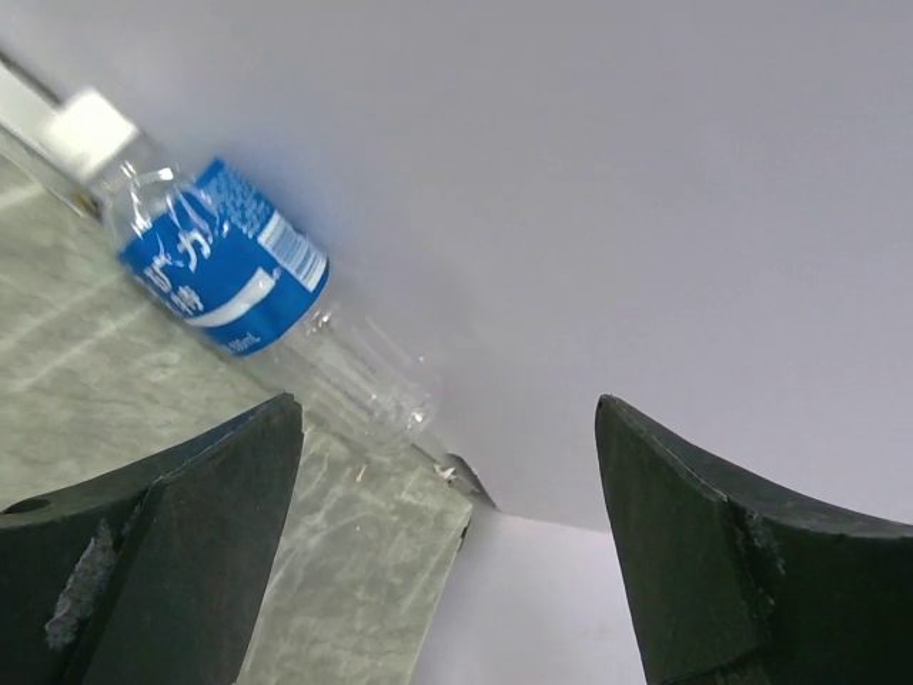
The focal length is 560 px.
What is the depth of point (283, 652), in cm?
30.1
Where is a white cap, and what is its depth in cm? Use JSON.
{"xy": [87, 132], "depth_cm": 20.6}
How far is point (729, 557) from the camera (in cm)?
7.2
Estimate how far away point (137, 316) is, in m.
0.254
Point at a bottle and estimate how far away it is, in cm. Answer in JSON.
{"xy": [201, 239], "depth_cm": 22.2}
